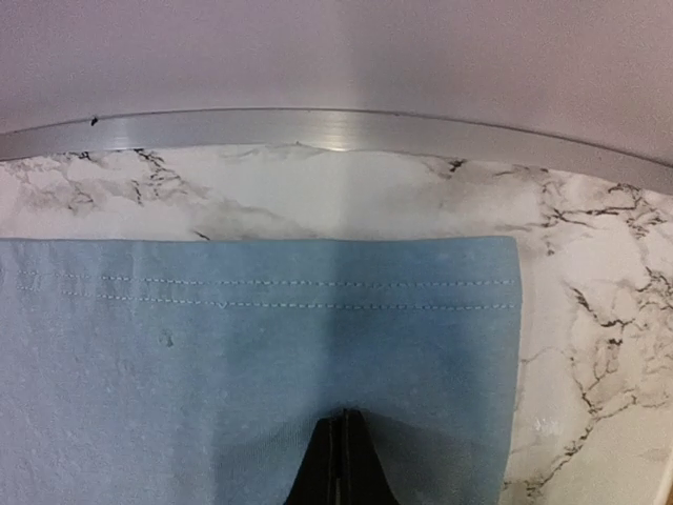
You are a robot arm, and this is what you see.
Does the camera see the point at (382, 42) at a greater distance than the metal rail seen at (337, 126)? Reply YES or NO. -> NO
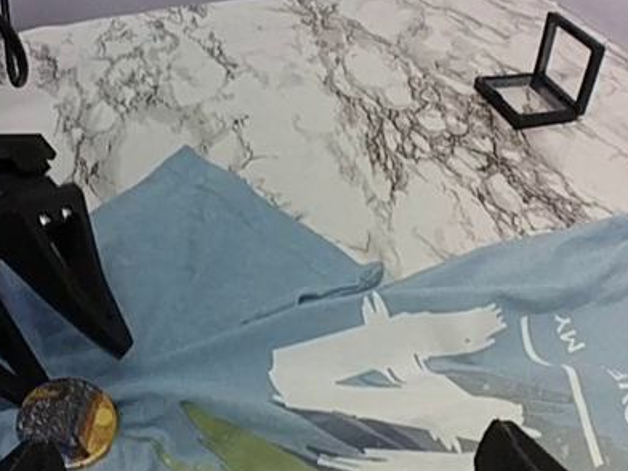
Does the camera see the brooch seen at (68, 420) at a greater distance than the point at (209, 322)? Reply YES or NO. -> NO
